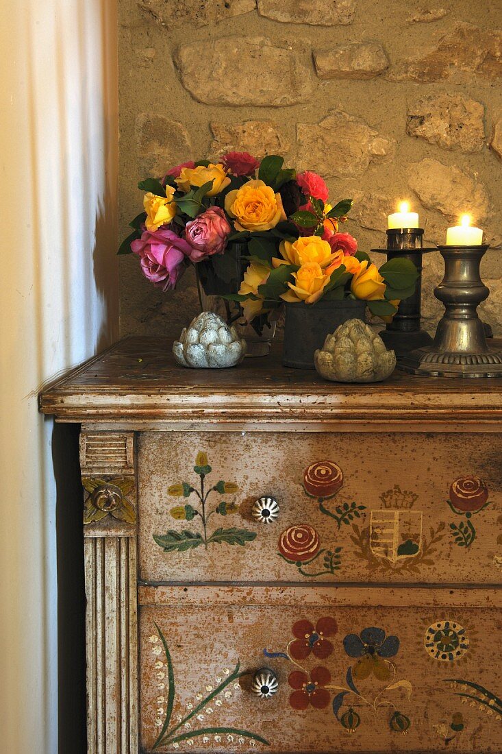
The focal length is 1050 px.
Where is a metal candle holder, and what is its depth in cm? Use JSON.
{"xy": [411, 306], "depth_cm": 151.8}
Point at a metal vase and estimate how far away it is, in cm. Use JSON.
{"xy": [314, 327], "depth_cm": 136.0}
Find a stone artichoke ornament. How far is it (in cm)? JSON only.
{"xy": [354, 355], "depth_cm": 125.4}
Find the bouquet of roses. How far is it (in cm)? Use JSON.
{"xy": [263, 233], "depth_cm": 141.6}
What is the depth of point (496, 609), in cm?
127.5
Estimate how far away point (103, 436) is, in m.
1.256
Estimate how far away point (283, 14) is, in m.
1.698
